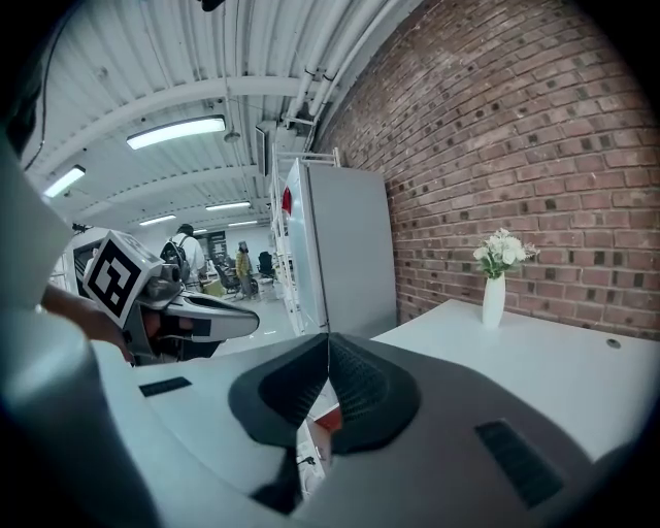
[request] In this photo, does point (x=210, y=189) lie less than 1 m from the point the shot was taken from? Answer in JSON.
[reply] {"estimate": false}
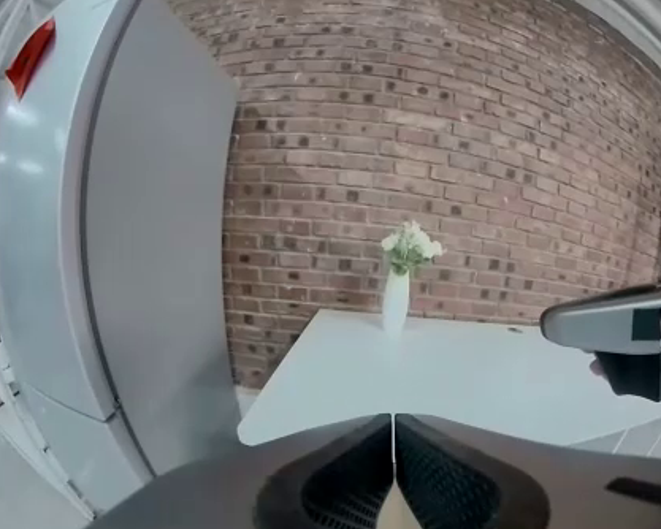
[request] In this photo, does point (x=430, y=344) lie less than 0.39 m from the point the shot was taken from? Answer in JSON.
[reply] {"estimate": false}
